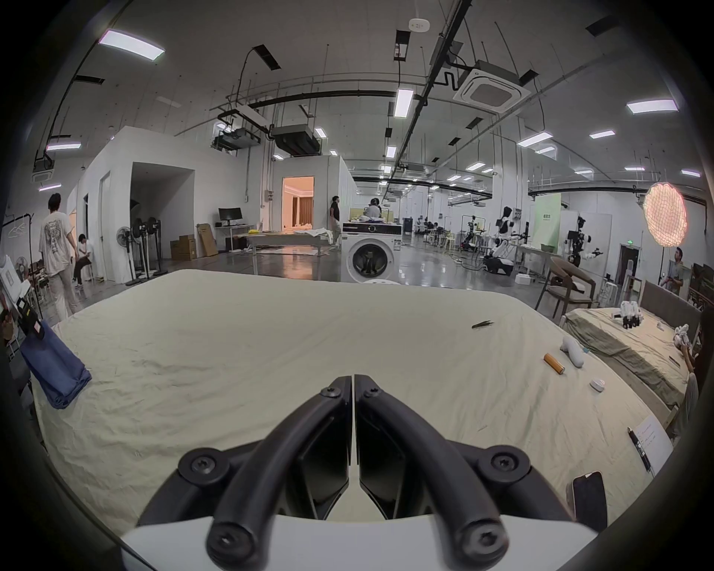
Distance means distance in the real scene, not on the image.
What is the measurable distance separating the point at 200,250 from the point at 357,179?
5806 mm

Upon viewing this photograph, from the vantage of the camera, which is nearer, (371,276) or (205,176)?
(371,276)

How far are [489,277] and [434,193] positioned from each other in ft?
14.655

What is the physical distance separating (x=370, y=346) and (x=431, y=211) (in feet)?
25.561

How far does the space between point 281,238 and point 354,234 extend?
733mm

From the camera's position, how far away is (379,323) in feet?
2.013

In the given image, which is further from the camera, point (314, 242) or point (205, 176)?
point (205, 176)

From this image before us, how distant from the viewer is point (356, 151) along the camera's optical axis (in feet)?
23.836

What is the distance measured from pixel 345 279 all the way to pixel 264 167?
19.580ft

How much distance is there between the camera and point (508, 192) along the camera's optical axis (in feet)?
17.320

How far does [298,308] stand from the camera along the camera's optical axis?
68.6 cm

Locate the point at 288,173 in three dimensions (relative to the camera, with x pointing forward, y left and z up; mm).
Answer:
(6342, 2348, 3858)

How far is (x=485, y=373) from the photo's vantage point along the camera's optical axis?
38.3 cm

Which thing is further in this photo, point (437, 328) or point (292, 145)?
point (292, 145)

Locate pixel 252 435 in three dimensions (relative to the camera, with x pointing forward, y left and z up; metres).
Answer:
(0.235, 0.154, -0.220)

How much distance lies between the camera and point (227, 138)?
4.299m

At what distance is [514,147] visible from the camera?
4.722 metres

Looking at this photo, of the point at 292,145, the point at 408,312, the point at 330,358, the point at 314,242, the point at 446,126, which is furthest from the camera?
the point at 446,126

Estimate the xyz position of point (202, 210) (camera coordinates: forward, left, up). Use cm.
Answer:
(448.0, 416.9, 203.8)

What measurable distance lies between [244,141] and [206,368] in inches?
276.03

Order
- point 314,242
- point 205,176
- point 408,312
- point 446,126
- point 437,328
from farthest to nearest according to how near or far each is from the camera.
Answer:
point 446,126
point 205,176
point 314,242
point 408,312
point 437,328

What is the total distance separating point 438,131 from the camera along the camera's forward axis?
21.609 feet

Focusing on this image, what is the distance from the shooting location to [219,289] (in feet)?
2.666
